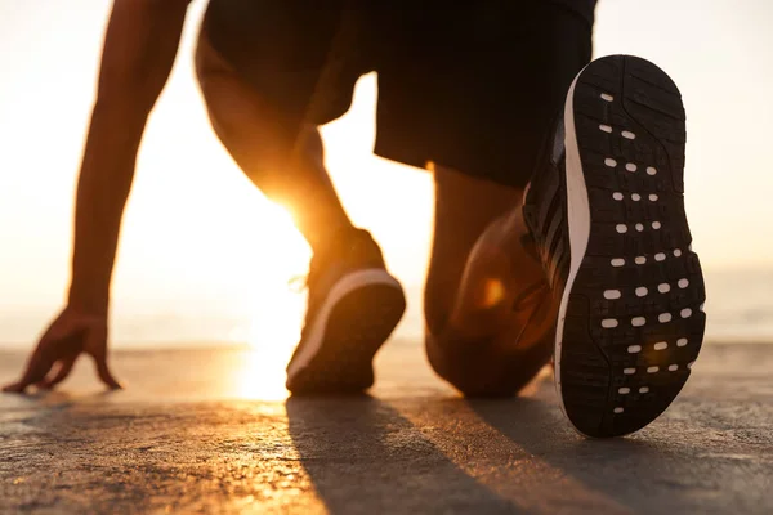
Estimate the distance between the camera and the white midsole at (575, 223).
approx. 81.6 centimeters

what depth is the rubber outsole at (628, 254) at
approx. 79.5 centimeters

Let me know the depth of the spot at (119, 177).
approx. 118.8 centimeters

